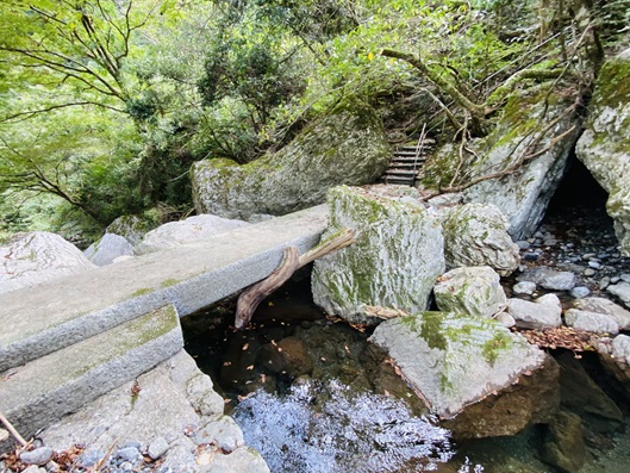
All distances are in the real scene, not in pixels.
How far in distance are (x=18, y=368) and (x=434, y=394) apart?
3.38 metres

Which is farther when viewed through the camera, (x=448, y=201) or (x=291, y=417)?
(x=448, y=201)

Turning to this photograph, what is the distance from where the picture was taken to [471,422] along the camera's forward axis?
2649 mm

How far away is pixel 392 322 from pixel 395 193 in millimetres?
3186

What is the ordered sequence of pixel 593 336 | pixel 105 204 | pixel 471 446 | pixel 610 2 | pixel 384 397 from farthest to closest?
1. pixel 105 204
2. pixel 610 2
3. pixel 593 336
4. pixel 384 397
5. pixel 471 446

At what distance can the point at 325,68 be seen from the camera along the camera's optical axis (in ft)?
18.5

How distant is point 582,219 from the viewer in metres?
5.57

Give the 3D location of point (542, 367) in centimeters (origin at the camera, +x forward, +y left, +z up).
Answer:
(314, -228, -133)

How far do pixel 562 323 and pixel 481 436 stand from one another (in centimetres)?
215

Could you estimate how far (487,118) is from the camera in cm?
648

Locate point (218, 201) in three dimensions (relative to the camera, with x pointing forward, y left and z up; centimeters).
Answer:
(672, 222, 78)

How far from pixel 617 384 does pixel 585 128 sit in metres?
3.60

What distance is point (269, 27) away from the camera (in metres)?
6.21

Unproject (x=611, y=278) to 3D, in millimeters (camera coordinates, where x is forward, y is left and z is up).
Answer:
(4229, -3931, -563)

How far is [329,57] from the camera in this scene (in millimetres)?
6469

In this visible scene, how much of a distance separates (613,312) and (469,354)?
214 centimetres

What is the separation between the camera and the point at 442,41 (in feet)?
18.6

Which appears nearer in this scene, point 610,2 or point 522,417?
point 522,417

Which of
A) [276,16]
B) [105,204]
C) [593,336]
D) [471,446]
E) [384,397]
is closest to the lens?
[471,446]

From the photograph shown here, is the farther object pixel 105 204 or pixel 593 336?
pixel 105 204

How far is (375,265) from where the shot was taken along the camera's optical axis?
4067 millimetres

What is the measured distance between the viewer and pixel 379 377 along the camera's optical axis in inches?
126

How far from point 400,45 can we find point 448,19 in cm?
80
